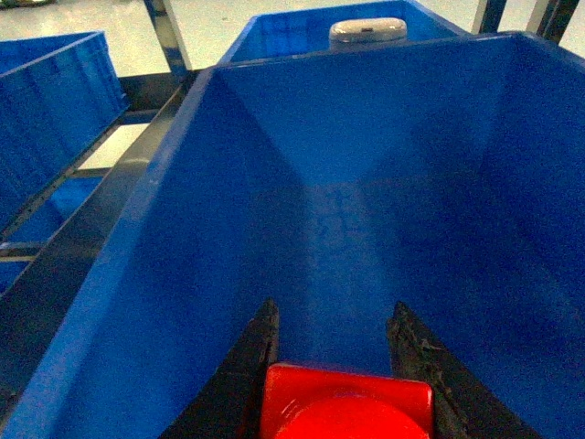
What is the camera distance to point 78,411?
13.9 cm

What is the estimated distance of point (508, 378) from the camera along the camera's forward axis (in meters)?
0.29

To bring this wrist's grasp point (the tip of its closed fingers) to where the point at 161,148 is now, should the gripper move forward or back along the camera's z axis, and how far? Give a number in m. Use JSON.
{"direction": "forward", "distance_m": 0.172}

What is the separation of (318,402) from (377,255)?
339mm

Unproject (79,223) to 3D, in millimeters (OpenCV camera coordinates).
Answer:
(-267, -5, 441)

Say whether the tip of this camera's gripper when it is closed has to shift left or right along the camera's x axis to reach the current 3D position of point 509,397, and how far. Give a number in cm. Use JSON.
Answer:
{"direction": "right", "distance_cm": 15.5}

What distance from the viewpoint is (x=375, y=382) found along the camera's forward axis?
7.5 cm

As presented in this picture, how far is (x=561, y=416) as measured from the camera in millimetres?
271

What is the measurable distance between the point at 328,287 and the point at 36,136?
21.27 inches

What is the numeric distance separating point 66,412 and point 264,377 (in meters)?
0.10

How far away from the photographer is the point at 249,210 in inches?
18.65

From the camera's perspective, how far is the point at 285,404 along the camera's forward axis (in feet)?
0.23

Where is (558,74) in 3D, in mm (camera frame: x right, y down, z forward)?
(235, -139, 331)

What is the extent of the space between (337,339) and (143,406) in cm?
18.8

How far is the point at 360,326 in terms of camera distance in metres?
0.34

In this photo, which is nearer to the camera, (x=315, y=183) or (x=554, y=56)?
(x=554, y=56)

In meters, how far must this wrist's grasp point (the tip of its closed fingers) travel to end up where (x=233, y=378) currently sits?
0.04

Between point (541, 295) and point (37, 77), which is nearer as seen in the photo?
point (541, 295)

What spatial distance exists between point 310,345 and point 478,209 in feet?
0.84

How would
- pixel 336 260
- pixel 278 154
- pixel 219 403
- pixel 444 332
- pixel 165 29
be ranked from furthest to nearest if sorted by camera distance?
1. pixel 165 29
2. pixel 278 154
3. pixel 336 260
4. pixel 444 332
5. pixel 219 403

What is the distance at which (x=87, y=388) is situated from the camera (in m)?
0.14

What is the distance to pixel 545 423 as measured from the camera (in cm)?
27.0

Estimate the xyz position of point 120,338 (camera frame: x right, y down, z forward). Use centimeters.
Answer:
(-8.3, 5.2, 16.9)

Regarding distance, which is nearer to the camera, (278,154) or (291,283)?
(291,283)

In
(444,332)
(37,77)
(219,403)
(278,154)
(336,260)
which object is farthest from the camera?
(37,77)

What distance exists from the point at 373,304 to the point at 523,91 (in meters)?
0.27

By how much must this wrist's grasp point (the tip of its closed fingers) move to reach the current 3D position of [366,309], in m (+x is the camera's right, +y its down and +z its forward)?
(0.056, 0.055, 0.247)
